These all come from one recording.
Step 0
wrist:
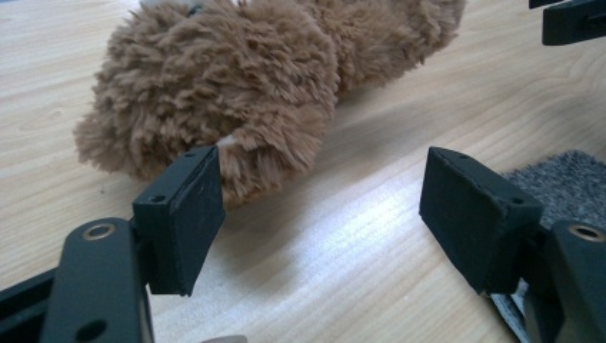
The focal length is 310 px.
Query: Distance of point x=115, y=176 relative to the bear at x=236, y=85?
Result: around 135 mm
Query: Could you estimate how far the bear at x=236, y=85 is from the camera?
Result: around 133 mm
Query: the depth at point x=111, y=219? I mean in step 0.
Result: around 74 mm
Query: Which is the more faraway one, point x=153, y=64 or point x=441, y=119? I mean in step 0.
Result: point x=441, y=119
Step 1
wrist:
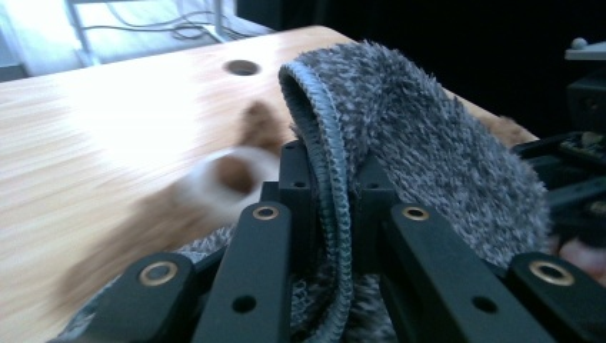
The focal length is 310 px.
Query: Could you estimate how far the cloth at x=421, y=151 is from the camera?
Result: around 119 mm
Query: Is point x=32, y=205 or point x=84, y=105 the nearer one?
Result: point x=32, y=205
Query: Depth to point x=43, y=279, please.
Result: around 201 mm
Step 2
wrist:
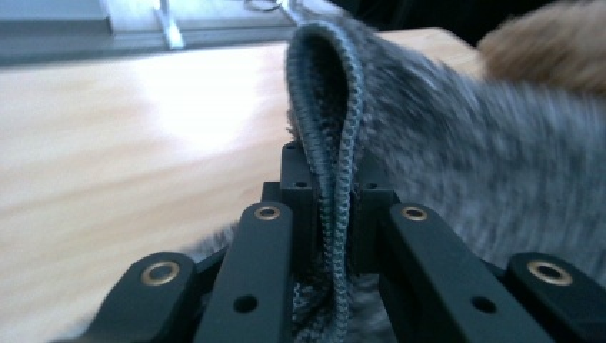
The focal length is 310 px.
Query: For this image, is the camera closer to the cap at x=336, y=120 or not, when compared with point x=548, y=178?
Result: yes
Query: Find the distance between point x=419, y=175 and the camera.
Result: around 126 mm
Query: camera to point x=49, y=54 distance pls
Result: around 1275 mm
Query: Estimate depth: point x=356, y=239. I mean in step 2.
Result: around 86 mm
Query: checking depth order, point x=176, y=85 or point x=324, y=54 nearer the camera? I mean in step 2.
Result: point x=324, y=54
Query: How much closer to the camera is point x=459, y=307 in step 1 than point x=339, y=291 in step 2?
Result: 41 mm
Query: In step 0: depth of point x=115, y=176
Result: around 213 mm
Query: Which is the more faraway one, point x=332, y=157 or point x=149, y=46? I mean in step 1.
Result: point x=149, y=46
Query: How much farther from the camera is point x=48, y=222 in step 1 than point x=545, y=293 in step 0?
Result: 163 mm
